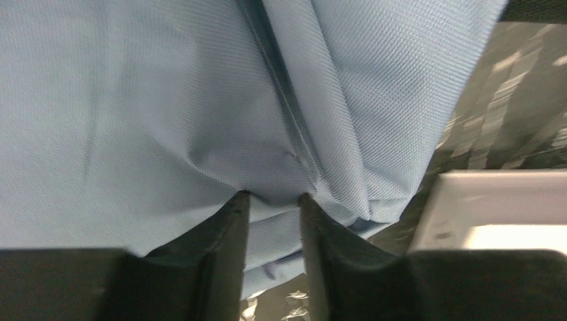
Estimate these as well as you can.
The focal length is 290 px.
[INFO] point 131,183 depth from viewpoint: 15.7 cm
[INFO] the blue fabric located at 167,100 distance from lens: 13.0 cm
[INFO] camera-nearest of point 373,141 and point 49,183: Point 373,141
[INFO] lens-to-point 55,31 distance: 11.4 cm
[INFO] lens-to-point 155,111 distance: 13.4 cm
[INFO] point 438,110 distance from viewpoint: 11.0 cm
